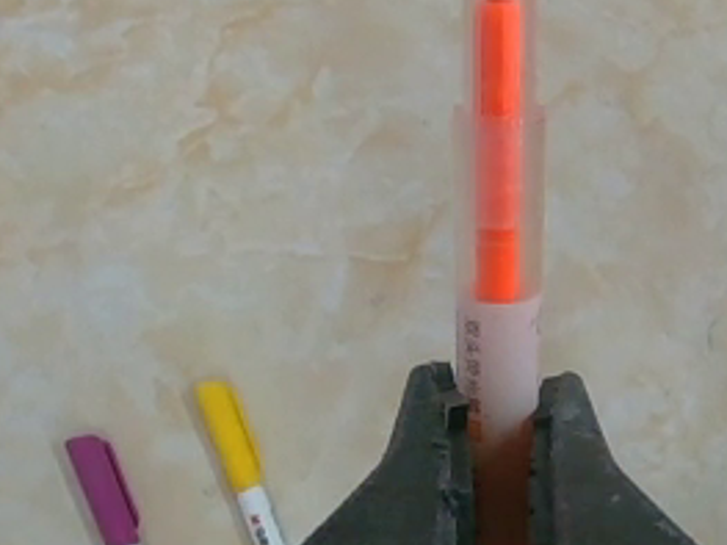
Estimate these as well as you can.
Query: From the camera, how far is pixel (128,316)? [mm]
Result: 417
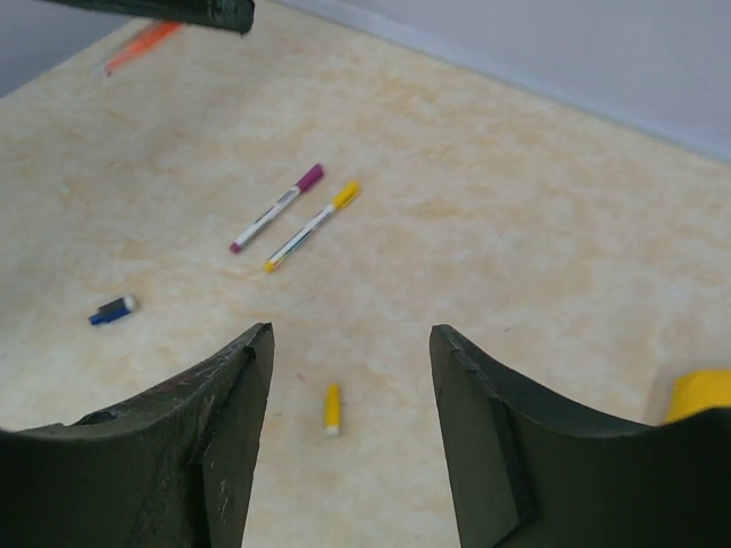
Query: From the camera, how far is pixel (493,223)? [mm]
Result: 474
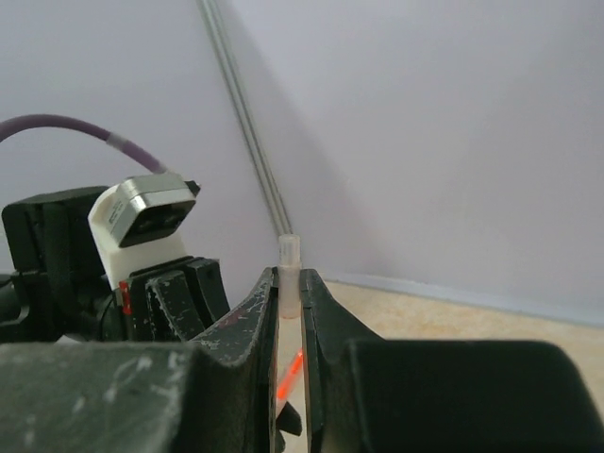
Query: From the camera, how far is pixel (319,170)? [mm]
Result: 881
